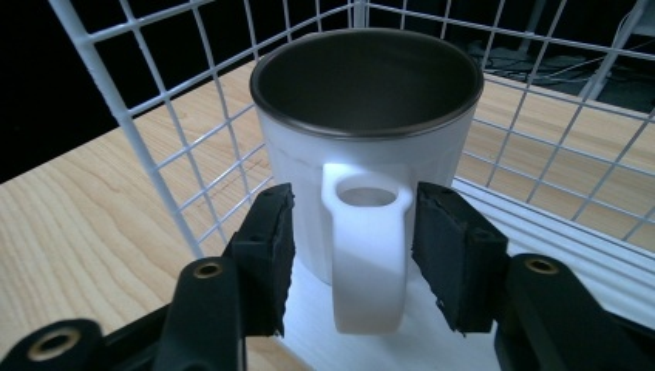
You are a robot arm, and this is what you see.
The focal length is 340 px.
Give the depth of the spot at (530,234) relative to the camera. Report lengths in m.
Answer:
0.196
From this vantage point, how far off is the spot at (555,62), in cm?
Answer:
175.4
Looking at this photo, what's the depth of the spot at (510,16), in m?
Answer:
1.801
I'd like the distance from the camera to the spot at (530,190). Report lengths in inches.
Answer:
9.0
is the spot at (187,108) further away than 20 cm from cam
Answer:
yes
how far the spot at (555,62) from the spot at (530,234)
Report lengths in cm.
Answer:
201.9
